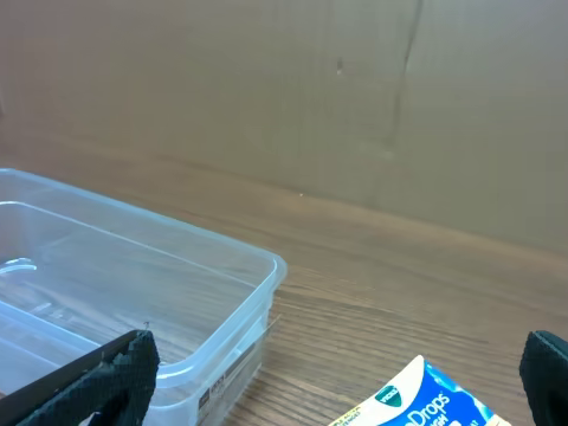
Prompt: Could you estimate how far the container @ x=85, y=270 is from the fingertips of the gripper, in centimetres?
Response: 37.1

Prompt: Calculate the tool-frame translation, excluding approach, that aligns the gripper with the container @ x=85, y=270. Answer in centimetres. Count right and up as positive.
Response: [-24.5, -13.7]

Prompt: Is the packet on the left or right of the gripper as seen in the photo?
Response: right

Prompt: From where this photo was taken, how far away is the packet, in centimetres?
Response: 27.4

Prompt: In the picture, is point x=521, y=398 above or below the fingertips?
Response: below

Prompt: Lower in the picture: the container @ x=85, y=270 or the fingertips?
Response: the fingertips

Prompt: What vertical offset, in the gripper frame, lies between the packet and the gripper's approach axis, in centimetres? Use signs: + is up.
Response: -16.6

